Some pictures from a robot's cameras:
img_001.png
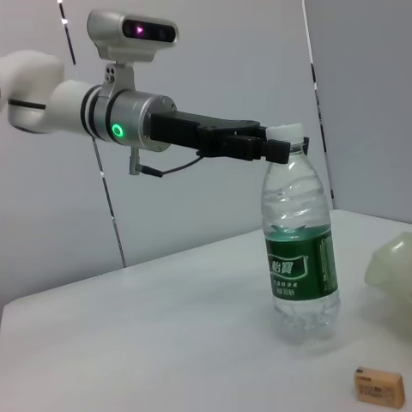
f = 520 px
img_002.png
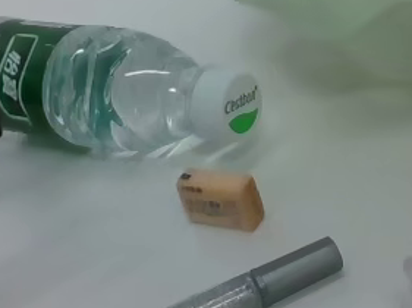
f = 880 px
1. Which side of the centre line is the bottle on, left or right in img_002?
left
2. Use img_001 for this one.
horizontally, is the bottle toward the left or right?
right
